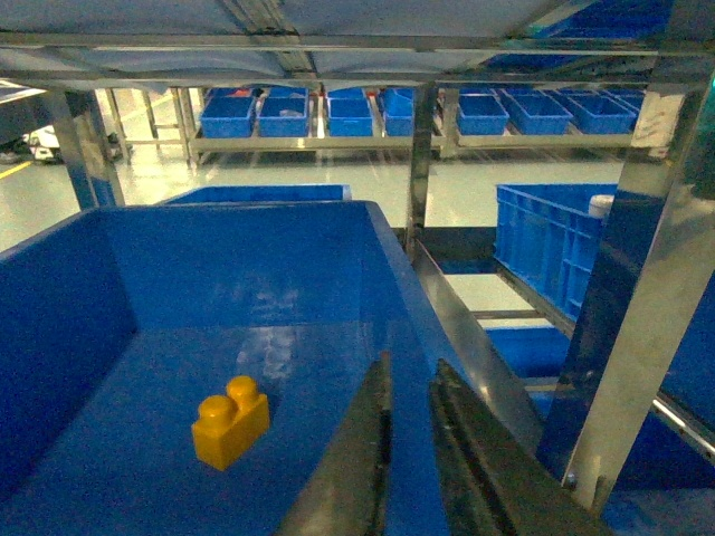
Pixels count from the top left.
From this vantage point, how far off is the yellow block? Approximately 377 mm.
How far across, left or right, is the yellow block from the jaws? 120 mm to the left.
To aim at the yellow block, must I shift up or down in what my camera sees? Down.
